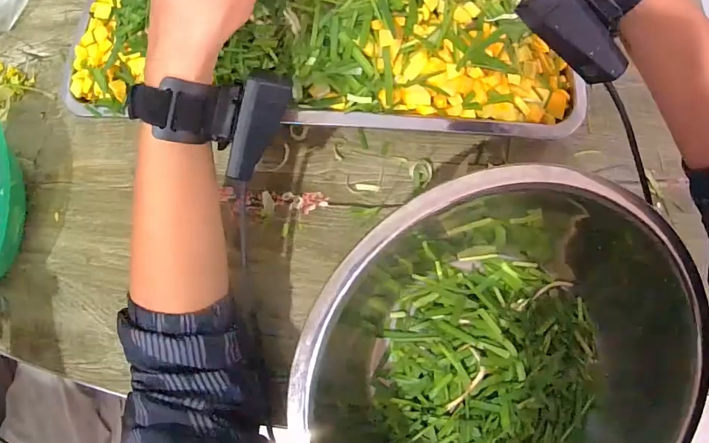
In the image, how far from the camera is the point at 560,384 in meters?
0.343

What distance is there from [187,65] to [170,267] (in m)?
0.125

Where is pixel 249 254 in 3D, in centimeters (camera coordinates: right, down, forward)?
(-8.9, 2.9, 38.3)

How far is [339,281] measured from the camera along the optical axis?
267mm

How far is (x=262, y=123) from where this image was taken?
0.277 m

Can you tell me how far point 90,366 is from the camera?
376 millimetres

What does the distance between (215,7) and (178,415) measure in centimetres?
25.5

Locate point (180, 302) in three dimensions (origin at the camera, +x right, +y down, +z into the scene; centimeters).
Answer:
(-11.1, 5.5, 27.6)

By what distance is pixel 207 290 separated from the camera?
0.289 m

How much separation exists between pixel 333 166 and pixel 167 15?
0.676 ft

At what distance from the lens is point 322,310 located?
26.5cm

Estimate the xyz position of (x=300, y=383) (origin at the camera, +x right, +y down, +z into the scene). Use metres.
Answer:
(-0.031, 0.096, 0.254)

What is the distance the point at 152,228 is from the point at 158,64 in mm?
100

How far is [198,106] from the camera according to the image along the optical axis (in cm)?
24.5

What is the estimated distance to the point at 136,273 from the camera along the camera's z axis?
0.903 feet

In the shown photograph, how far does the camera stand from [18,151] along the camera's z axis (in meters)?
0.402
